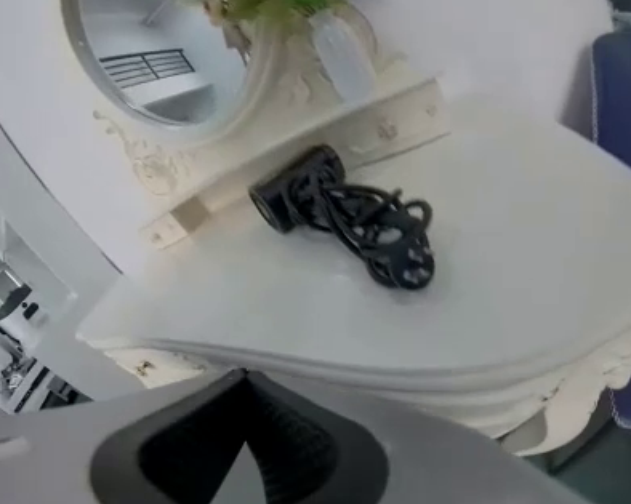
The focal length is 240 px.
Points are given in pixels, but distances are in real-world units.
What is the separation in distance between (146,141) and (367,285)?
633 mm

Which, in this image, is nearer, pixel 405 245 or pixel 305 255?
pixel 405 245

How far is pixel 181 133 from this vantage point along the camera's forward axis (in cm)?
48.2

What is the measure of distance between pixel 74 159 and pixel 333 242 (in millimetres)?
979

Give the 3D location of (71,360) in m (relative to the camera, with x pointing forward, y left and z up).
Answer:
(0.675, 1.055, -0.503)

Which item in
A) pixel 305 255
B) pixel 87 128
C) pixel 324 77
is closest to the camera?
pixel 305 255

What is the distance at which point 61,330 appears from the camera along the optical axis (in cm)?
67.8

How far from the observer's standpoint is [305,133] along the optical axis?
36.0 centimetres

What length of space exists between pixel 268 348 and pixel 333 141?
314mm

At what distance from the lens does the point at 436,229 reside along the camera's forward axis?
215mm

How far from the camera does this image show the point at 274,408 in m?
0.08

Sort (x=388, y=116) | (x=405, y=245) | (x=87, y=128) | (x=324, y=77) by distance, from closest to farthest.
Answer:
(x=405, y=245) → (x=388, y=116) → (x=324, y=77) → (x=87, y=128)

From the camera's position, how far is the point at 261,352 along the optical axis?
0.617 feet

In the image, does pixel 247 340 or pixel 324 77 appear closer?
pixel 247 340

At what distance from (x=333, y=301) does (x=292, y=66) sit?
1.354 ft

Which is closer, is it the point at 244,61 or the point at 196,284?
the point at 196,284

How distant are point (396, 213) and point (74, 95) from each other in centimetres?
88.3

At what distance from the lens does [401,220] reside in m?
0.17

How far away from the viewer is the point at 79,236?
33.18 inches

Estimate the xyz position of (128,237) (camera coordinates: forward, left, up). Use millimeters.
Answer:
(809, 758, 67)

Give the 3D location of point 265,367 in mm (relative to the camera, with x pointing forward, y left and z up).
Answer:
(189, 39, -97)

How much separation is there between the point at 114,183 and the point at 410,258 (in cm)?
89.0

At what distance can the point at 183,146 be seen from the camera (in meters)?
0.51
